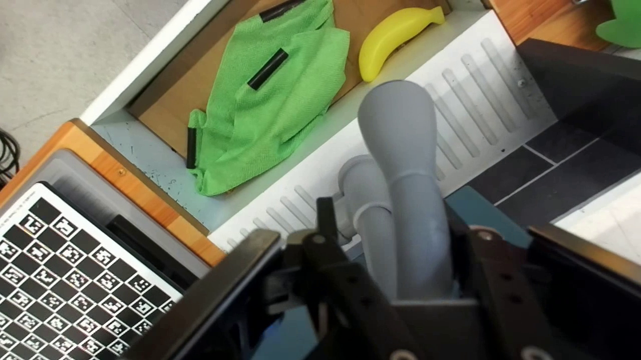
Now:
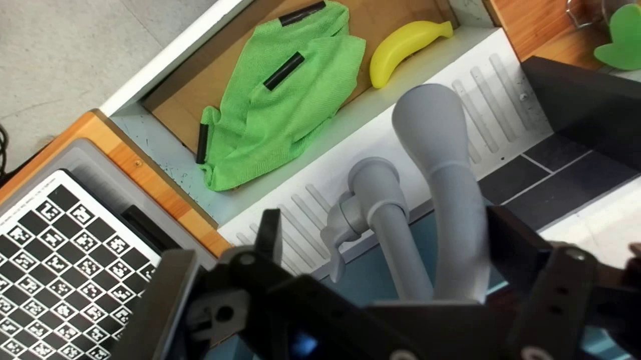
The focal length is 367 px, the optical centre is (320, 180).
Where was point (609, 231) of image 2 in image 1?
[618, 227]
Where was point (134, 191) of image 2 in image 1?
[119, 200]
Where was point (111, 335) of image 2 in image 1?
[106, 347]
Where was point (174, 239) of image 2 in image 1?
[163, 248]
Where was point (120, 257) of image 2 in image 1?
[107, 268]
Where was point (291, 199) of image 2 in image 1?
[280, 202]
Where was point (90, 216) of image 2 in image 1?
[73, 228]
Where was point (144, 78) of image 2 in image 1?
[122, 85]
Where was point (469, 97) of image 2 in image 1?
[461, 86]
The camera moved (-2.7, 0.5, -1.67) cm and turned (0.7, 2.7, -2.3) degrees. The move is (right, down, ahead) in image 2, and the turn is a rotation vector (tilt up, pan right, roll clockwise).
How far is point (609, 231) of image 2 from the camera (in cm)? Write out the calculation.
In image 1: (618, 227)
Lens distortion: small
Corrected for the turn = (618, 227) rotated by (-0.7, -2.7, 2.3) degrees = (589, 241)
Shift in x = 589 - 609 = -20 px
Pixels from centre = 589 - 320 = 269 px
Depth = (focal length × move right - pixels from centre × move ahead) / shift = (367 × (-2.7) - 269 × (-1.67)) / (-20) = (-990.9 - (-449.23)) / (-20) = -541.67 / (-20) = 27.1 cm
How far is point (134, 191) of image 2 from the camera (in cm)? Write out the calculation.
In image 1: (119, 200)
Lens distortion: small
Corrected for the turn = (119, 200) rotated by (-0.7, -2.7, 2.3) degrees = (95, 196)
Shift in x = 95 - 134 = -39 px
Pixels from centre = 95 - 320 = -225 px
Depth = (focal length × move right - pixels from centre × move ahead) / shift = (367 × (-2.7) - (-225) × (-1.67)) / (-39) = (-990.9 - 375.75) / (-39) = -1366.65 / (-39) = 35.0 cm
